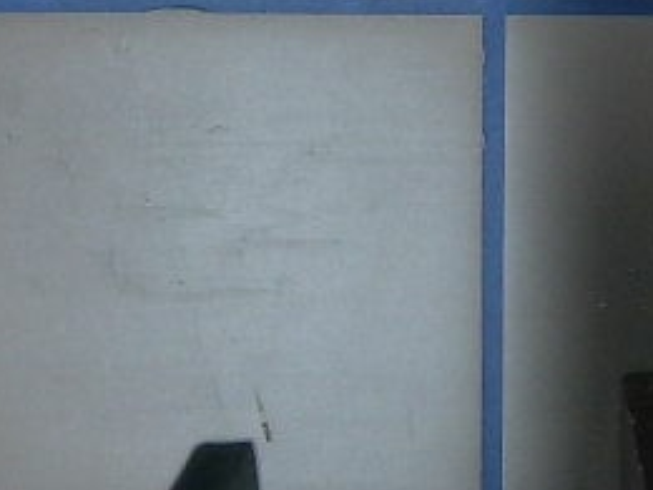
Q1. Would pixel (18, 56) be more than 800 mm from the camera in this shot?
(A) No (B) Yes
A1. (A)

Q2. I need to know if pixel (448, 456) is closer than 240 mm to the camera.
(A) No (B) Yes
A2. (A)

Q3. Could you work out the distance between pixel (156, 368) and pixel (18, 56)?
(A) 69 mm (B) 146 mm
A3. (B)

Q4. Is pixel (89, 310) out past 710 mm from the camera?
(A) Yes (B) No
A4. (B)

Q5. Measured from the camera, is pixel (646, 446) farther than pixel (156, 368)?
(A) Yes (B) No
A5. (B)

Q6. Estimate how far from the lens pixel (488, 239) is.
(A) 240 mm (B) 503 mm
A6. (B)

